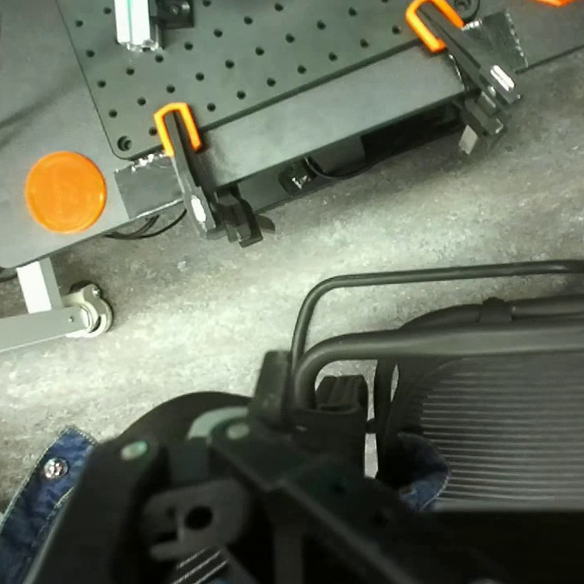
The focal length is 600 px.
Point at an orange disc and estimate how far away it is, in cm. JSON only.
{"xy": [66, 193], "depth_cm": 49.6}
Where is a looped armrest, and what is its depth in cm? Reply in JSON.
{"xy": [487, 341], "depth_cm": 54.3}
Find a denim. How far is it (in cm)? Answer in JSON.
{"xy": [37, 495], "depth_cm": 50.6}
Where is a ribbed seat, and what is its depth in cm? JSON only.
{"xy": [528, 429], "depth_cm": 80.3}
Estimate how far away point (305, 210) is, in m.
1.24
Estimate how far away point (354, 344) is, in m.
0.56
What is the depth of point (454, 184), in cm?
120.0
